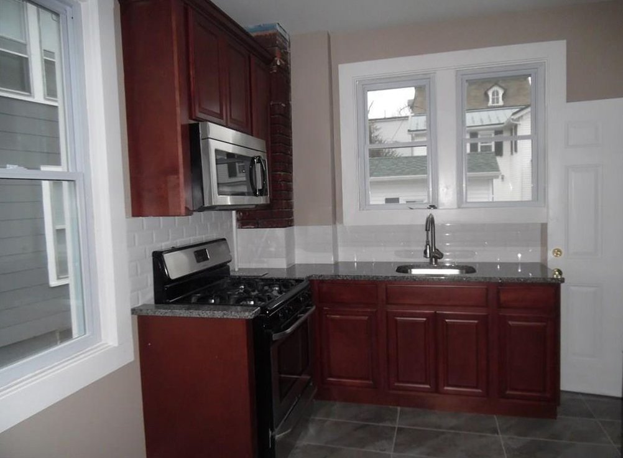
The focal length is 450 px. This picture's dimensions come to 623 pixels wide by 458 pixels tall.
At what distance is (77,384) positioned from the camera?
1.88 m

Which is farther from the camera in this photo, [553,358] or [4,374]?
[553,358]

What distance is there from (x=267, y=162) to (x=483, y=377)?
198 cm

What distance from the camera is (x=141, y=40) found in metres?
2.19

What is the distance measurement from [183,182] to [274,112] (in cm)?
124

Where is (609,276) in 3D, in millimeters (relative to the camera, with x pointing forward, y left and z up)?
(3033, -2001, -319)

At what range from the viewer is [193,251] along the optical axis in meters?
2.62

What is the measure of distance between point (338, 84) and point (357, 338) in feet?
6.31

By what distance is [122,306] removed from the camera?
2.16 metres

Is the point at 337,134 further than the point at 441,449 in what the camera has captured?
Yes

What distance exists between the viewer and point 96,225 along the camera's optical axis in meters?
2.06

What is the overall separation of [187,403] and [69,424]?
516 millimetres

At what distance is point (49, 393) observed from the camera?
1.73 meters

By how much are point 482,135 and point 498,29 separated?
2.41ft

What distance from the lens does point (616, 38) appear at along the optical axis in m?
3.02

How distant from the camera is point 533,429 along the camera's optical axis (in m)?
2.67

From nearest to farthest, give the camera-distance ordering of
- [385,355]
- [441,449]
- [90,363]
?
[90,363] → [441,449] → [385,355]

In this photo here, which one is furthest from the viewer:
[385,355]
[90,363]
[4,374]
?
[385,355]

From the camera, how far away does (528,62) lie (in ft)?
10.4

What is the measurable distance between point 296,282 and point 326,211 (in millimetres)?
847

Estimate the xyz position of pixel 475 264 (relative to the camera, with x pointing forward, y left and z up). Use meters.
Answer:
(3.26, -1.18, -0.26)

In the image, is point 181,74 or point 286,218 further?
point 286,218

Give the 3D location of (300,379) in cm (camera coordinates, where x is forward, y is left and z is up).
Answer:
(264, 6, -88)
